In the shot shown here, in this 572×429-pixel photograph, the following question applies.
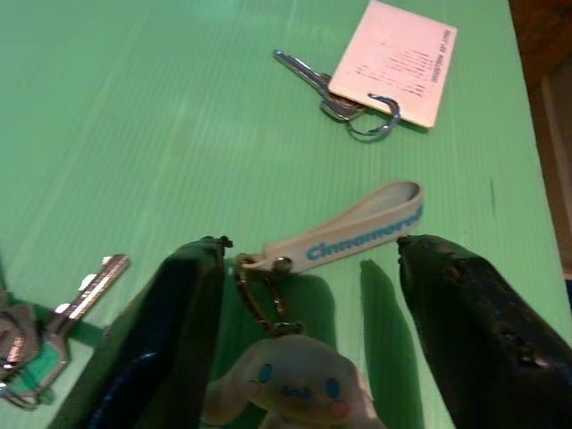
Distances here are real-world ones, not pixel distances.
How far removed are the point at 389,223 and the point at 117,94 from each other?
0.120 m

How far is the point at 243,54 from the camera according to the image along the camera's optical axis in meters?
0.163

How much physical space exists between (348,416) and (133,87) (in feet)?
0.473

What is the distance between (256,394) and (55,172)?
0.105m

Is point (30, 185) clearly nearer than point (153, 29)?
Yes

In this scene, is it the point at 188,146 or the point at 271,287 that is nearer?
the point at 271,287

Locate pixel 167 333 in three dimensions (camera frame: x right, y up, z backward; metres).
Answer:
(-0.021, -0.021, -0.062)

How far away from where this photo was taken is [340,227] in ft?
0.391

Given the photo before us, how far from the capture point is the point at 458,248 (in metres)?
0.085

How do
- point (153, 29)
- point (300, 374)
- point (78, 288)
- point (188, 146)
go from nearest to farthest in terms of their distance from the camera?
point (300, 374) < point (78, 288) < point (188, 146) < point (153, 29)

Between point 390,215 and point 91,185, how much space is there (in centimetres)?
10.6

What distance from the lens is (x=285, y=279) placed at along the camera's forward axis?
120mm

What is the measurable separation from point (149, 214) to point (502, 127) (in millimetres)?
150

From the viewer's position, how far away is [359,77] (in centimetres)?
15.6

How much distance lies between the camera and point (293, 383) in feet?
0.294

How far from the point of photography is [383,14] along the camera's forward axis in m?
0.177

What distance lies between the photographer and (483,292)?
66 mm

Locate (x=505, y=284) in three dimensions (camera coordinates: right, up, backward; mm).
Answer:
(42, -14, -68)

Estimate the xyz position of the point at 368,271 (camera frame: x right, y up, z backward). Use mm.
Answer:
(28, -20, -122)

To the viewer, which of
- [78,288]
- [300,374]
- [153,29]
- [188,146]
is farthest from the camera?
[153,29]

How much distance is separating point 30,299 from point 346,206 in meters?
0.108

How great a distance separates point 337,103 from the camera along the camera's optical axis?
15.2cm
